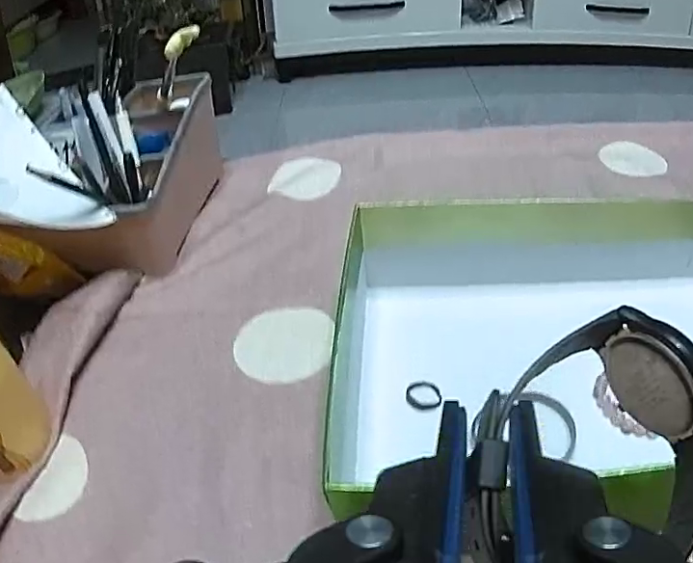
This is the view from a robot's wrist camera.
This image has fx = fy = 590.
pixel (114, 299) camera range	0.4 m
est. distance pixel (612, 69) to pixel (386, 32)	0.8 m
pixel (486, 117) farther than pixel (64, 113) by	1.1 m
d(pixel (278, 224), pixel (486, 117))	1.2 m
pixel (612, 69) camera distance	1.8 m
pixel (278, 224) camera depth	0.5 m
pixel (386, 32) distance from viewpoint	1.8 m
